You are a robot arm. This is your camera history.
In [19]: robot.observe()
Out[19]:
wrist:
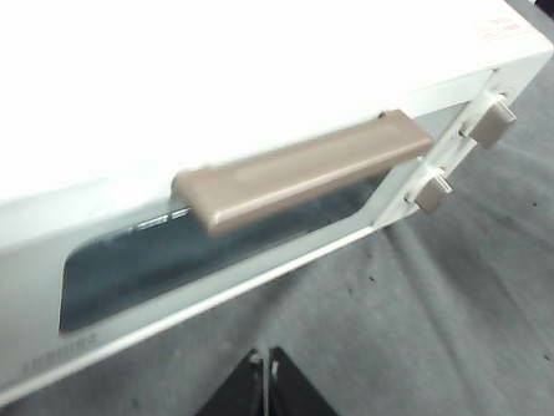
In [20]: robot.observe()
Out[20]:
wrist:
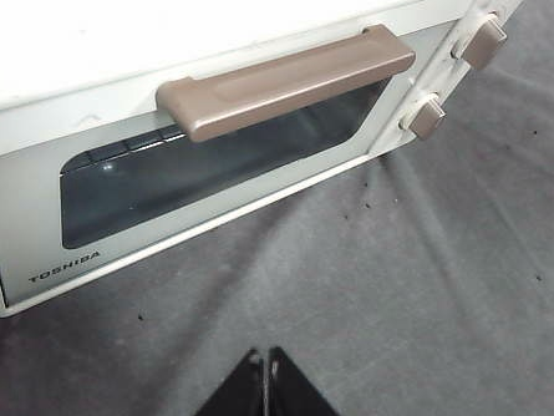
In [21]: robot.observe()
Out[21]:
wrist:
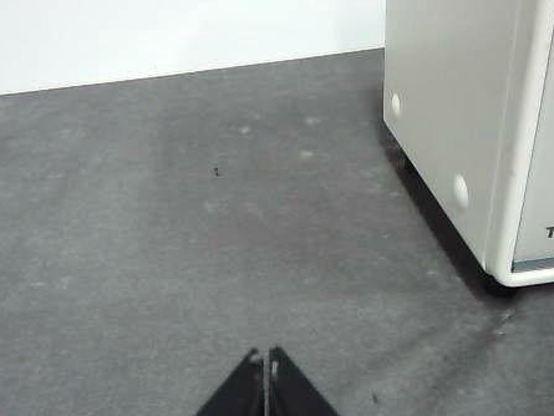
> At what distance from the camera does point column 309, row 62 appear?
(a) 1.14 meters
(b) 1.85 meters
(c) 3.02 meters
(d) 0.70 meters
(d) 0.70 meters
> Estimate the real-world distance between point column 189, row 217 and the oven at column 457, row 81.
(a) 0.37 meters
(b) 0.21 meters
(b) 0.21 meters
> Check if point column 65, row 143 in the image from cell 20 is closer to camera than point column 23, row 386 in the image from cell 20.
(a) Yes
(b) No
(a) Yes
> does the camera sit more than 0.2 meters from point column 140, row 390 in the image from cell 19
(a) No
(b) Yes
(b) Yes
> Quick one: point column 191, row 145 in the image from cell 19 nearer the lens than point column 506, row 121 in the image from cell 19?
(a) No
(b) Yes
(b) Yes
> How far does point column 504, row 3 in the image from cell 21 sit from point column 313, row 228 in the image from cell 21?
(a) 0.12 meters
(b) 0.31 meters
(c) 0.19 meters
(c) 0.19 meters
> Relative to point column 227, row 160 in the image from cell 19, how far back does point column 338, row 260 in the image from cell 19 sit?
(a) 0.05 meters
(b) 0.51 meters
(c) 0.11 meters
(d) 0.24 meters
(d) 0.24 meters
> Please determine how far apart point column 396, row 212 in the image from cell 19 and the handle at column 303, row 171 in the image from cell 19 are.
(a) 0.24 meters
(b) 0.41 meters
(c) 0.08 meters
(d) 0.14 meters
(a) 0.24 meters
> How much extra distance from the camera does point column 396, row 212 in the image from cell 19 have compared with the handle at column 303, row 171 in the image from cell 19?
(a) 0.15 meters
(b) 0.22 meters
(b) 0.22 meters
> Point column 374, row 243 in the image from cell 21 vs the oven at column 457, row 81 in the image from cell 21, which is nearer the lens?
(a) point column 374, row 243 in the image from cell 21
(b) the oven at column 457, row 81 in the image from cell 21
(b) the oven at column 457, row 81 in the image from cell 21
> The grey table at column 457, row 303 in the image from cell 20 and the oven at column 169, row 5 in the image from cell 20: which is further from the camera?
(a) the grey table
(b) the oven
(a) the grey table
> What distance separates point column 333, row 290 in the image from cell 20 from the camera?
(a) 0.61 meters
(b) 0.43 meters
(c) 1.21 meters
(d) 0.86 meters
(b) 0.43 meters
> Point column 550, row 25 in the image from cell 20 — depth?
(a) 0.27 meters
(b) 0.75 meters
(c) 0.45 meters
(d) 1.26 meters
(b) 0.75 meters
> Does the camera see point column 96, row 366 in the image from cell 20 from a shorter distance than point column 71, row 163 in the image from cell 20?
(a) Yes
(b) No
(b) No
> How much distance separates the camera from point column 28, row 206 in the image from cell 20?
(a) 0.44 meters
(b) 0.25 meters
(b) 0.25 meters
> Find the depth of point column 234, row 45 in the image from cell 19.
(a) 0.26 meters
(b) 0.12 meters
(a) 0.26 meters
